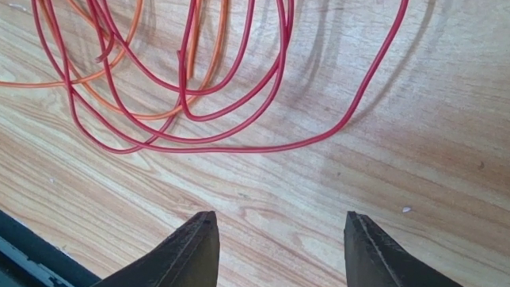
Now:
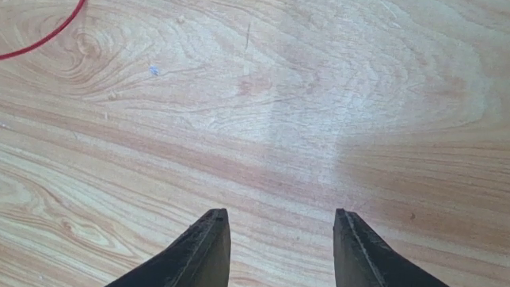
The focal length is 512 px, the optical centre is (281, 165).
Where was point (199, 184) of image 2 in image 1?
[234, 98]
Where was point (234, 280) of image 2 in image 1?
[258, 214]
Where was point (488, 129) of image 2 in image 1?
out of view
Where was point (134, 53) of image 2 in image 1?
out of view
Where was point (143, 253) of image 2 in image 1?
[162, 169]
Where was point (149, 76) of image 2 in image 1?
out of view
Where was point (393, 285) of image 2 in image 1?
on the gripper
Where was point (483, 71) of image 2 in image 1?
out of view
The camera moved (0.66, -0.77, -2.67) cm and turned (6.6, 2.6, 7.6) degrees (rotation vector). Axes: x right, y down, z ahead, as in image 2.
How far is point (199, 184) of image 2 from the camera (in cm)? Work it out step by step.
In image 1: (234, 98)
Lens distortion: small
Without the rotation = (234, 98) rotated by (-6.6, -2.6, -7.6) degrees = (206, 165)
Parallax in y = 165 − 184 = -19 px
Pixels from centre = 165 − 165 = 0 px
Depth = (focal length × move down − pixels from centre × move ahead) / parallax = (512 × (-0.77) − 0 × (-2.67)) / (-19) = (-394.24 − 0) / (-19) = -394.24 / (-19) = 20.7 cm
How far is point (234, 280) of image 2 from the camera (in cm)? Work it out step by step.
In image 1: (258, 214)
Lens distortion: small
Without the rotation = (258, 214) rotated by (-6.6, -2.6, -7.6) degrees = (245, 279)
Parallax in x = 245 − 234 = 11 px
Pixels from centre = 245 − 281 = -36 px
Depth = (focal length × move right − pixels from centre × move ahead) / parallax = (512 × 0.66 − (-36) × (-2.67)) / 11 = (337.92 − 96.12) / 11 = 241.8 / 11 = 22.0 cm
